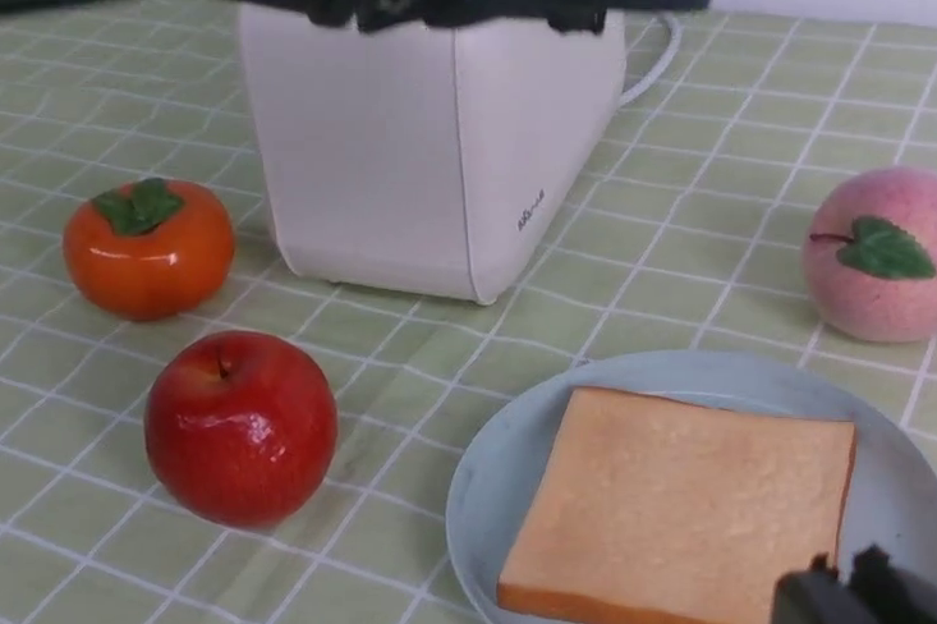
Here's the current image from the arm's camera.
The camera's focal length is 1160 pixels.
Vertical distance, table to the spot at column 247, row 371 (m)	0.07
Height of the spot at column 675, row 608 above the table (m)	0.03
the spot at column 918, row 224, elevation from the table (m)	0.06
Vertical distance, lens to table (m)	0.35
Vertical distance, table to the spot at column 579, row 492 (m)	0.03
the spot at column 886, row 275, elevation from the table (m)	0.05
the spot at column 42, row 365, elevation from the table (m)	0.00
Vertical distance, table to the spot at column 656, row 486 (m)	0.03
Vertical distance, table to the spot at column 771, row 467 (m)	0.03
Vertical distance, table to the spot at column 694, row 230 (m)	0.00
